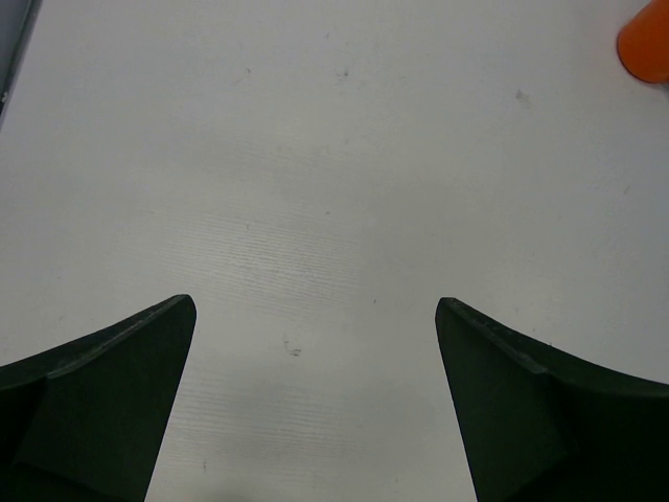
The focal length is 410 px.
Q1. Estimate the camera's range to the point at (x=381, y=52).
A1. Close to 16.0 inches.

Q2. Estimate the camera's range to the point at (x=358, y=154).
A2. Close to 15.3 inches.

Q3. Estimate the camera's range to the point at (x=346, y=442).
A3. Close to 13.8 inches.

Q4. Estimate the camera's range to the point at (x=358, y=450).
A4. Close to 13.9 inches.

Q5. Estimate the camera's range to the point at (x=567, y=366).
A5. Close to 3.2 inches.

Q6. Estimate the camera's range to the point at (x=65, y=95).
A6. Close to 14.1 inches.

